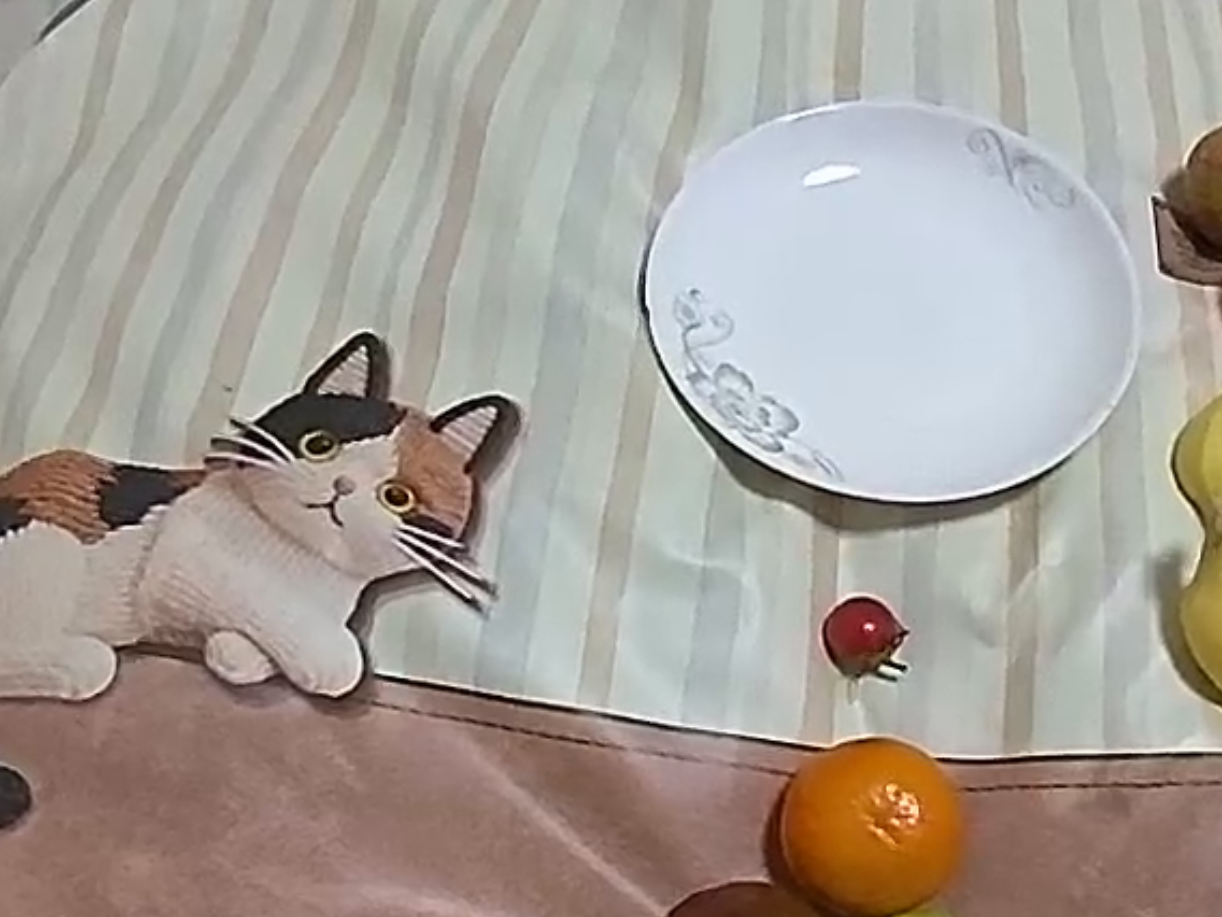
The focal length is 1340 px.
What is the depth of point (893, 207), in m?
0.51
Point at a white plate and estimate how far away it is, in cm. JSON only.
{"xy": [891, 304], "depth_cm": 49.4}
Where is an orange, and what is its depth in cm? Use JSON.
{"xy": [868, 819], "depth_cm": 38.7}
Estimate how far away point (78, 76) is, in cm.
51.9
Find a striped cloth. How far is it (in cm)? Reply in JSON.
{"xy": [424, 119], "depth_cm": 50.9}
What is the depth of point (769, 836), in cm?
40.3
